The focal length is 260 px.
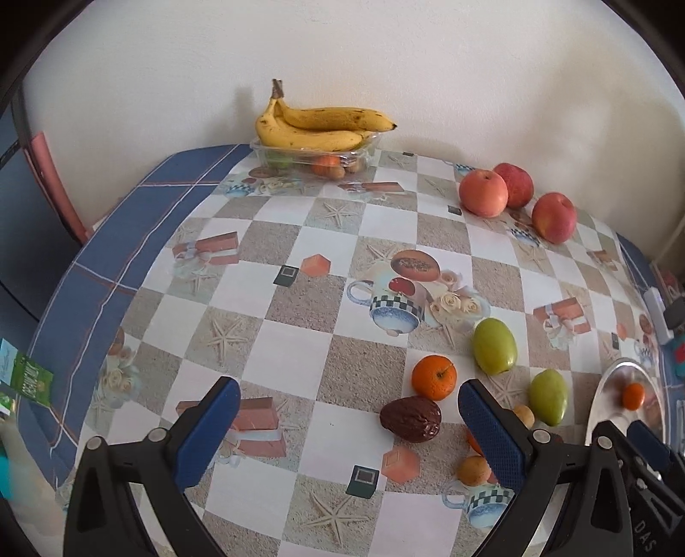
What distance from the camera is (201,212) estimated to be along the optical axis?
32.3cm

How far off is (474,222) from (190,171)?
51.7 cm

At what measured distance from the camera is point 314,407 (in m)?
0.20

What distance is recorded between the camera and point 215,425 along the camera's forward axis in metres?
0.08

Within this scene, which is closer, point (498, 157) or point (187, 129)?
point (498, 157)

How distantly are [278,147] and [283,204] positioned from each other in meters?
0.10

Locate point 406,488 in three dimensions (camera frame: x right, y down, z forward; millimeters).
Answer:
(45, 142, 159)

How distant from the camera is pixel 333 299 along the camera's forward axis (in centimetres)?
25.0

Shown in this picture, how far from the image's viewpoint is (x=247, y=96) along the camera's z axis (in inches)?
14.65

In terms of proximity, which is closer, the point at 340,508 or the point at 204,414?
the point at 204,414

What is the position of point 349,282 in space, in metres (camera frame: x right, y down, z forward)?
(0.002, -0.018, 0.260)

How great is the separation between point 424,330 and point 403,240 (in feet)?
0.36

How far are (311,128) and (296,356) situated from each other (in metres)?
0.34

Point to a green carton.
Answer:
(25, 376)

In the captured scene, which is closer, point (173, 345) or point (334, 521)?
point (334, 521)

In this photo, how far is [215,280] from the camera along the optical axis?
26.0cm

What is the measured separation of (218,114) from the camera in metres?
0.40

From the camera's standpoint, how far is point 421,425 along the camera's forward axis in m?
0.16
